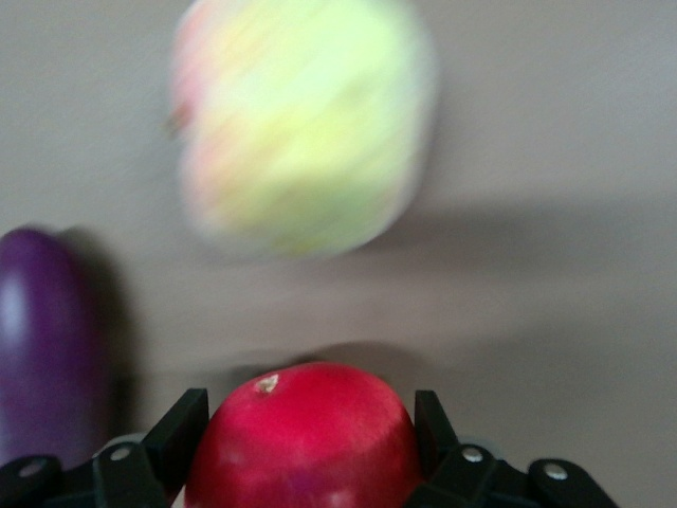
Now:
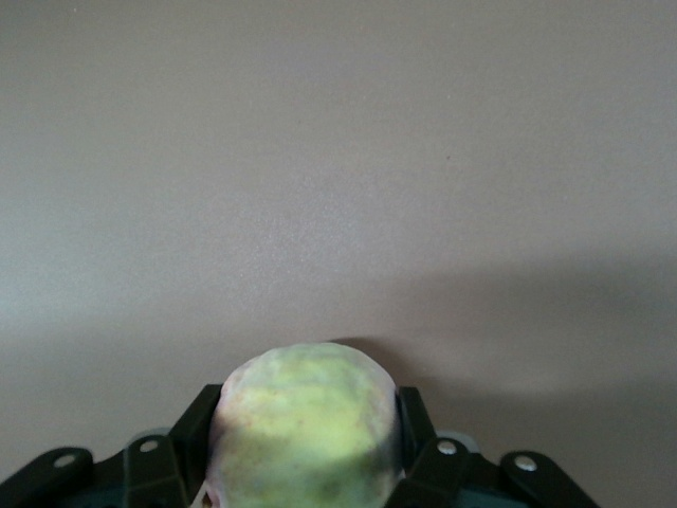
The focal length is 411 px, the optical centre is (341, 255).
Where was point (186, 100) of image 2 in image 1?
out of view
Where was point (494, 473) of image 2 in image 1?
on the gripper
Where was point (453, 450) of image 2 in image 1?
on the gripper
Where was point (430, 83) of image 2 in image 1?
out of view
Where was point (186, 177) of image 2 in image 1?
out of view
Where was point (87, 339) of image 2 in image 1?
out of view
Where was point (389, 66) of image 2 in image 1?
out of view
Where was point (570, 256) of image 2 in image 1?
out of view
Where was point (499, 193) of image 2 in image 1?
out of view
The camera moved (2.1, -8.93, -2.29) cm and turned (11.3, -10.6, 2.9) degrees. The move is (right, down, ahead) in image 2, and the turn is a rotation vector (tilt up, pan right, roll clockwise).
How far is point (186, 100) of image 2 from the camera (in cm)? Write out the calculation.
Same point in image 1: out of view, so can't triangulate
Depth by eye ≈ 20.7 cm
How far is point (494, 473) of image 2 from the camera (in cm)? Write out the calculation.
Same point in image 1: it moves with the camera, so can't triangulate
Depth by eye ≈ 10.7 cm
